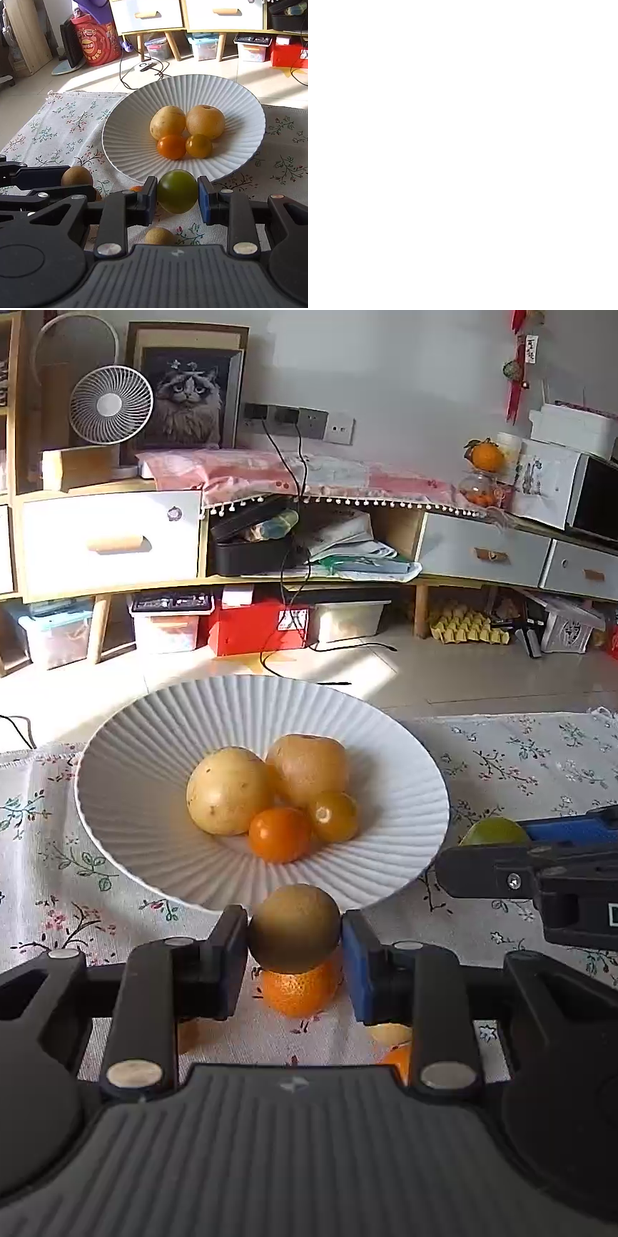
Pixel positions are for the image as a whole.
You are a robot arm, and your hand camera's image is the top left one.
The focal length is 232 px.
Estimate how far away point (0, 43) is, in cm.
136.6
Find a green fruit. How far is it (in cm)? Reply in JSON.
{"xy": [177, 190], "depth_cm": 12.8}
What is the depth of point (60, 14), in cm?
145.2
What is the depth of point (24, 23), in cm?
136.3
